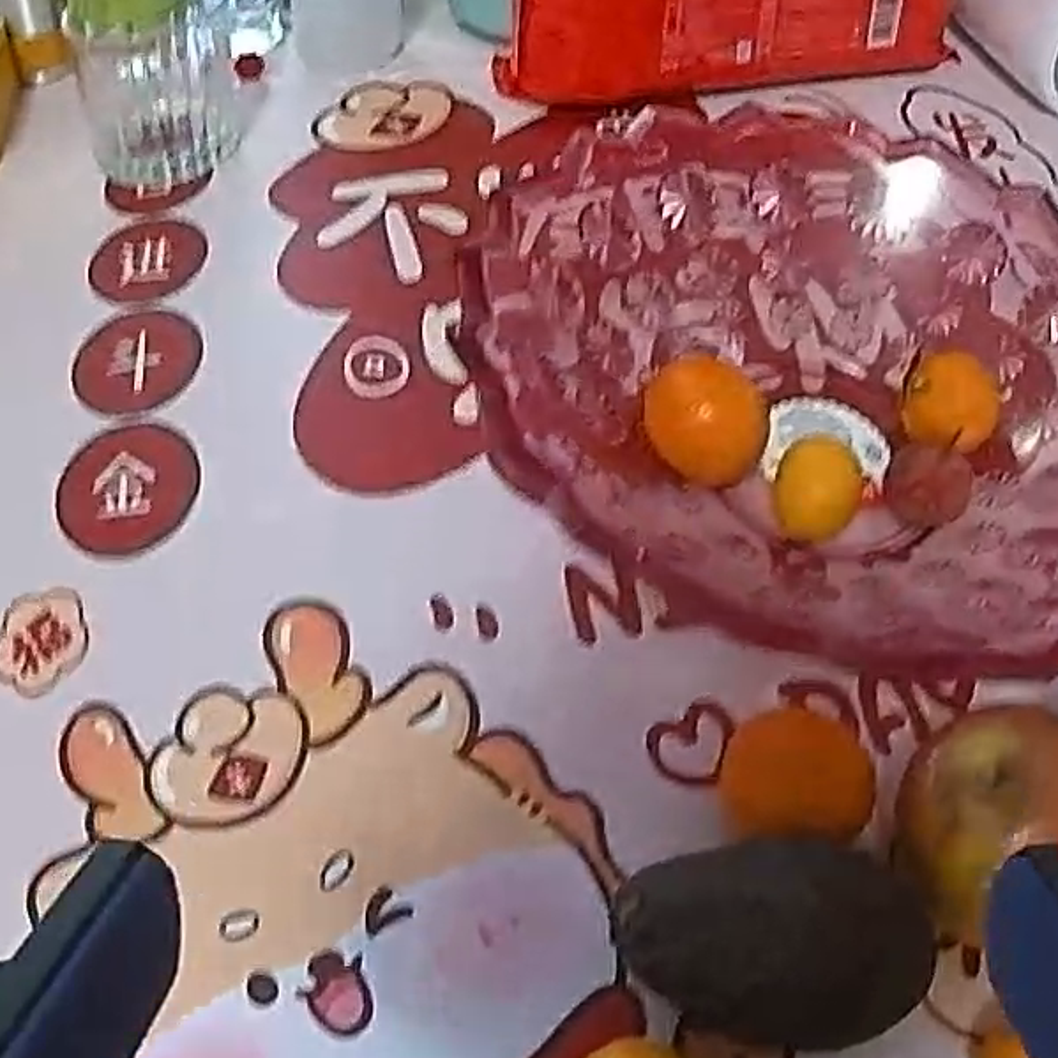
Q1. Spin the picture half a turn in its own plane. Which side of the small orange located at [709, 421] is the large round orange located at [952, 396] on then, right or left?
A1. left

Q2. When the small orange located at [709, 421] is pulled away from the large round orange located at [952, 396], which side of the small orange located at [709, 421] goes first, right or left?
A2. left

